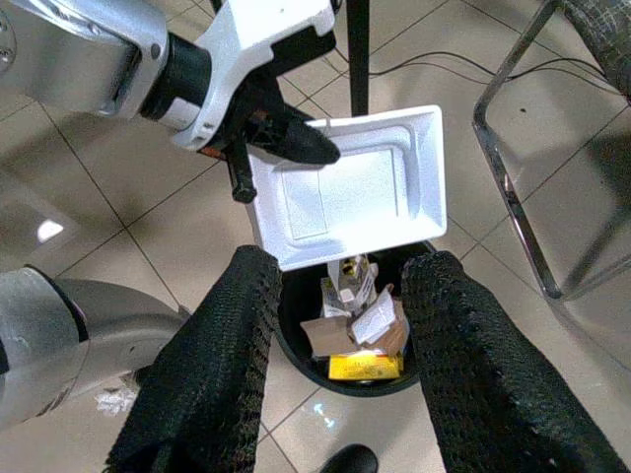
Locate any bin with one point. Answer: (346, 385)
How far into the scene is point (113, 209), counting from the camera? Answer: ~0.897 metres
